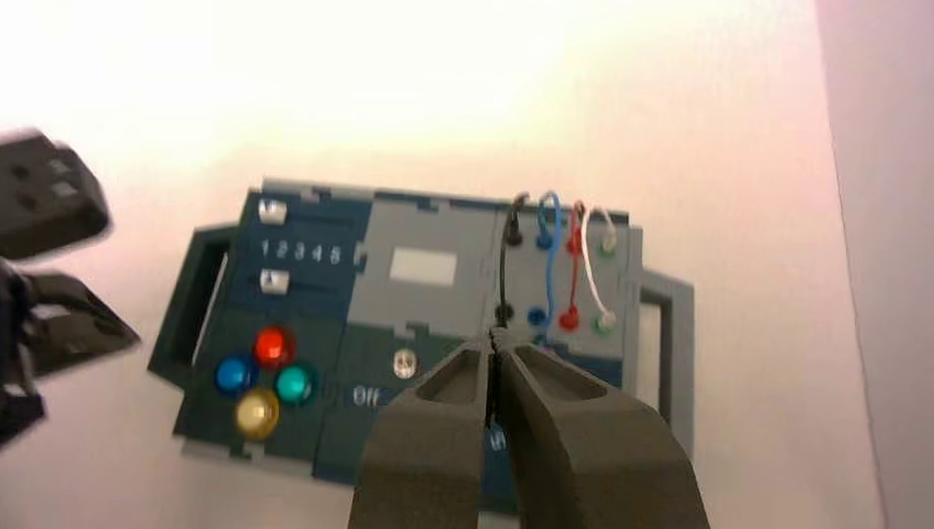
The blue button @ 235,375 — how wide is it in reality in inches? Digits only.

1.1

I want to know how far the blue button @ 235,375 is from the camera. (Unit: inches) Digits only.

13.1

